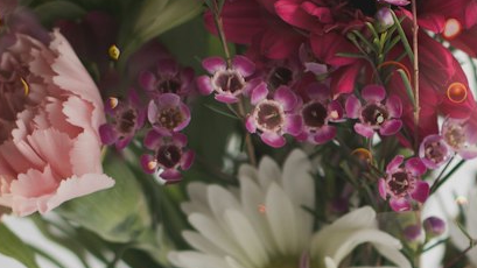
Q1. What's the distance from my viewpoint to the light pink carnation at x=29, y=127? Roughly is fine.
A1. About 55 cm

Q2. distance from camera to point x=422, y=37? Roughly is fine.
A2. About 54 cm

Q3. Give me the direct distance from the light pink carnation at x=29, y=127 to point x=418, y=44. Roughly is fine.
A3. About 10 cm

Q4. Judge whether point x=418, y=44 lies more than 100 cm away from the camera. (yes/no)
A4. No

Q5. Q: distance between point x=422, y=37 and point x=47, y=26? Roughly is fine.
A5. About 10 cm

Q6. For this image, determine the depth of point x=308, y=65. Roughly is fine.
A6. About 53 cm

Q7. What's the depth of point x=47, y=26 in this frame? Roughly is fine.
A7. About 57 cm

